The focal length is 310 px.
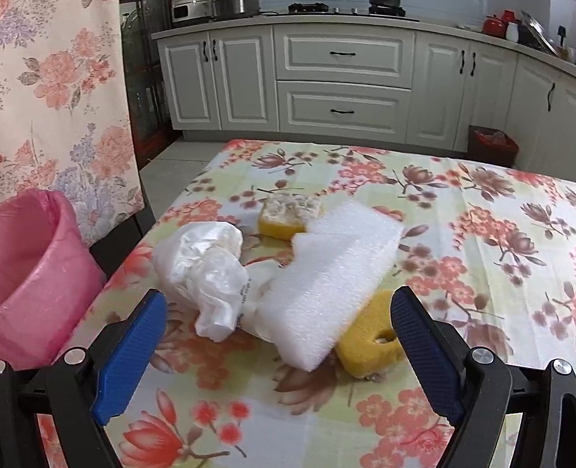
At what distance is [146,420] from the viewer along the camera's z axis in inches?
7.22

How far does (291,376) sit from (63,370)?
0.585 ft

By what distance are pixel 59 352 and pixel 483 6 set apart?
239.3 centimetres

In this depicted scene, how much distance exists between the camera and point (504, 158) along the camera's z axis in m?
1.23

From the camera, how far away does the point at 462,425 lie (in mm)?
50

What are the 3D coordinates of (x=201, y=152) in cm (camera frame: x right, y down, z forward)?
(-54.5, -50.8, 184.6)

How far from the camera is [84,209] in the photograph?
1.753 feet

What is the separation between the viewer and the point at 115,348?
0.246ft

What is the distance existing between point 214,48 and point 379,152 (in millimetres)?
1479

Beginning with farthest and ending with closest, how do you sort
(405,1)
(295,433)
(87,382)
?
(405,1), (295,433), (87,382)

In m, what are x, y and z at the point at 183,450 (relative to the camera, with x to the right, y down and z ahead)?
(-0.071, 0.153, 0.168)

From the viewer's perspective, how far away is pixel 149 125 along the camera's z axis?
189.6 centimetres

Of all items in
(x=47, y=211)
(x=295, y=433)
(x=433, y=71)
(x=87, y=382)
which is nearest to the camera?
(x=87, y=382)

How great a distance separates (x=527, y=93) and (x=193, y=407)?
1.67m

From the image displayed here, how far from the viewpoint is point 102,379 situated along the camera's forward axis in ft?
0.21

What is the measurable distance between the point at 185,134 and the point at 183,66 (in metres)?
0.49

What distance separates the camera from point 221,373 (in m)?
0.22

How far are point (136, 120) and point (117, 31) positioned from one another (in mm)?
1487

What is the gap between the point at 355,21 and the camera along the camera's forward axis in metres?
1.22

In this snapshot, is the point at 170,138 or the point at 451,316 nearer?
the point at 451,316

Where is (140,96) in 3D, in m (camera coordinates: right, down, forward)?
(-1.001, -0.920, 1.777)

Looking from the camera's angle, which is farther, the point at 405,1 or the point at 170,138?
the point at 170,138

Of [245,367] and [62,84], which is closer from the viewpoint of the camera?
[245,367]
